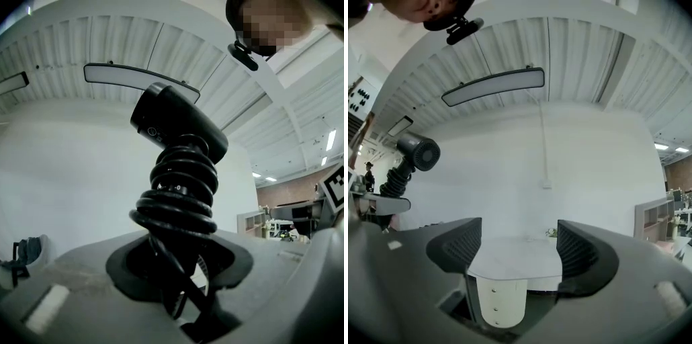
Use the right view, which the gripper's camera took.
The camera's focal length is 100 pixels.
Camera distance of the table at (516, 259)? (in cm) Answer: The camera is 58.3 cm from the table at (516, 259).
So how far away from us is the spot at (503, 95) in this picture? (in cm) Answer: Close to 120.8 cm.
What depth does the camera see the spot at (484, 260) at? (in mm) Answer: Somewhere near 518 mm.
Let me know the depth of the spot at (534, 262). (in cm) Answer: Approximately 56.7 cm.
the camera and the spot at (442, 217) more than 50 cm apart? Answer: yes
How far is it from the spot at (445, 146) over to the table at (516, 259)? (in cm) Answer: Somewhere around 175.1 cm.
